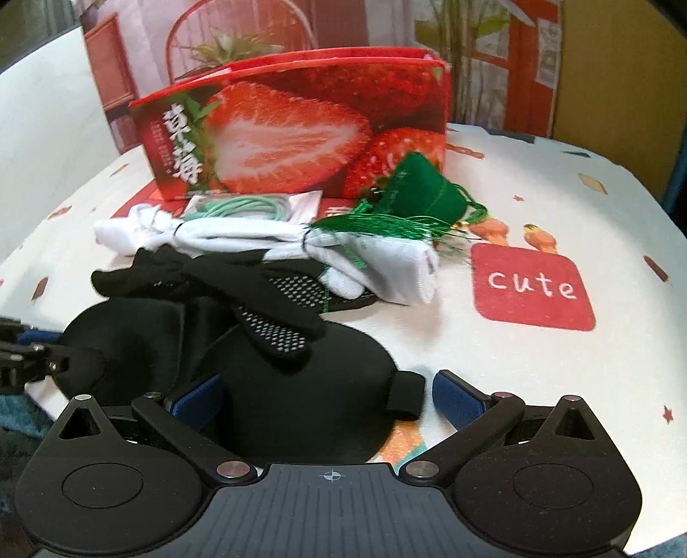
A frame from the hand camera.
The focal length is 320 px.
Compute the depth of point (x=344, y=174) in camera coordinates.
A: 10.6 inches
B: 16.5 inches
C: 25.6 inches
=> A
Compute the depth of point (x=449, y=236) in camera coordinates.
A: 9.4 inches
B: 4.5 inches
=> A
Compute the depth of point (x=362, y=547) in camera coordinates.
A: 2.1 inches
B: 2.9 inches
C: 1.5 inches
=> C
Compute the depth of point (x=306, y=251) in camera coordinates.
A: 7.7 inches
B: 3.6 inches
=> A
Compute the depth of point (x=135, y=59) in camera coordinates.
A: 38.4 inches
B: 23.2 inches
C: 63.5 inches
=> B
